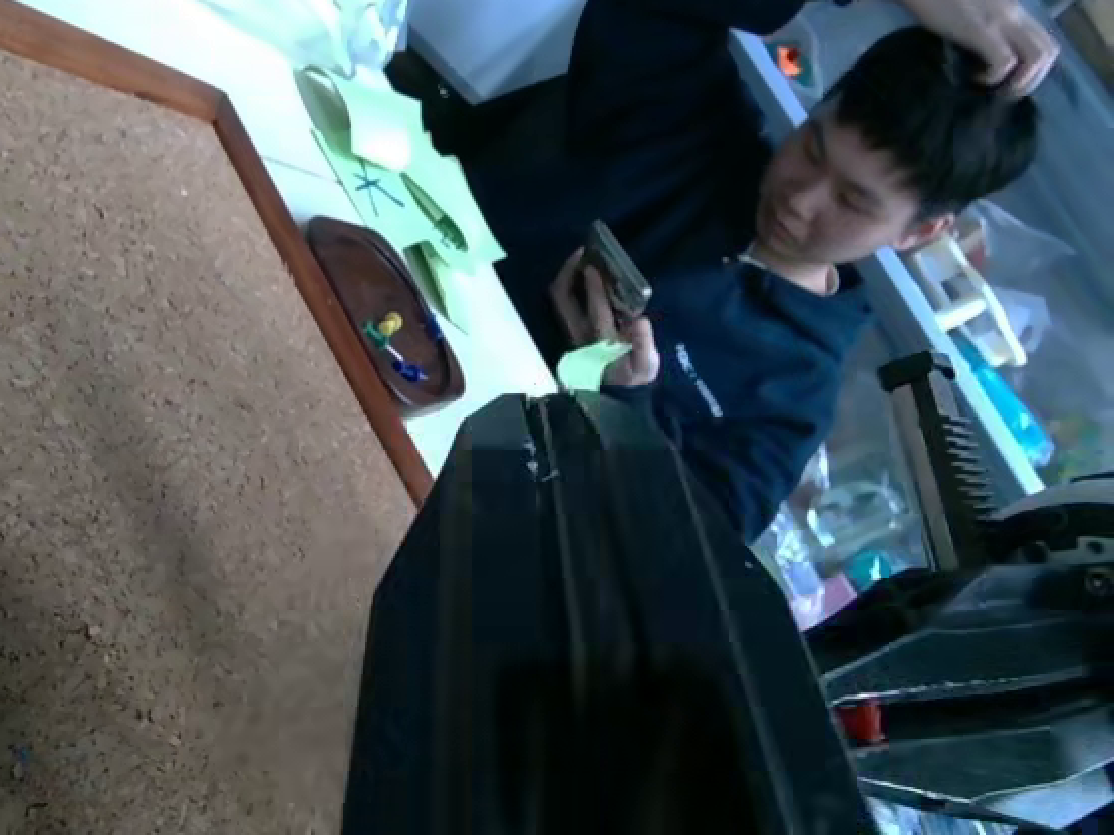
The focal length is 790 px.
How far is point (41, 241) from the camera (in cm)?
17.7
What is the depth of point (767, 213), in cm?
76.0
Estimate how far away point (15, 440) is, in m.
0.14
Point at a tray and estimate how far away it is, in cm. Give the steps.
Location: (382, 306)
Edges: (338, 219), (437, 408)
Span in pixels = √((437 − 338)² + (408 − 219)²) = 213 px
Actual span ≈ 9.5 cm
Distance = focal length × actual span ÷ span in pixels = 790 × 9.5 ÷ 213 = 35.2 cm
